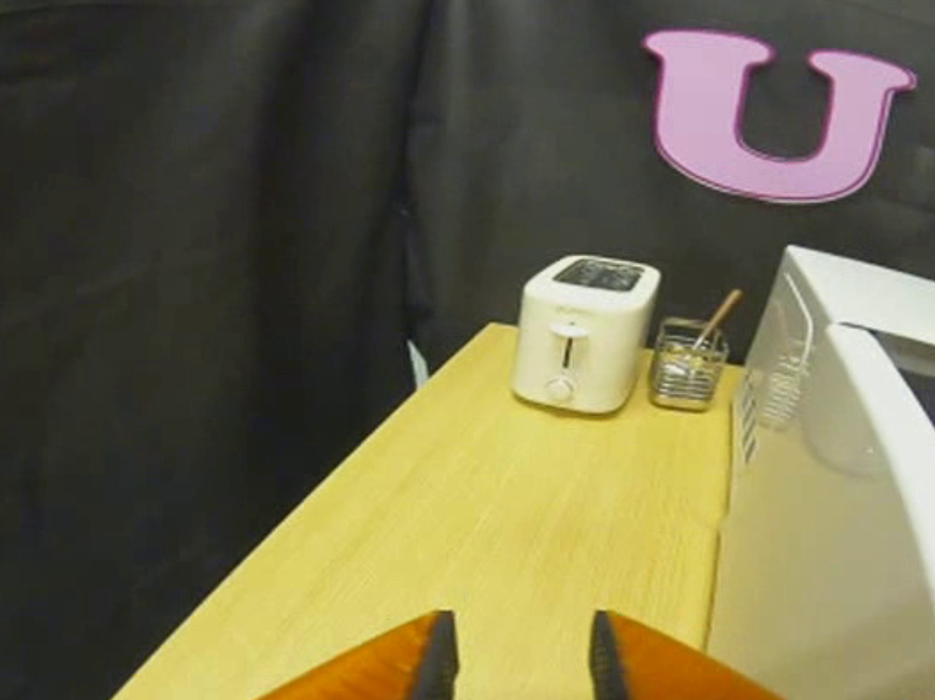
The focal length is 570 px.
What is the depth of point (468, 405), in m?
0.591
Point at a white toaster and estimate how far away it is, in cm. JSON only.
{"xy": [582, 326], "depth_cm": 53.9}
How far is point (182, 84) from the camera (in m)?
0.362
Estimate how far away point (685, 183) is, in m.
0.637
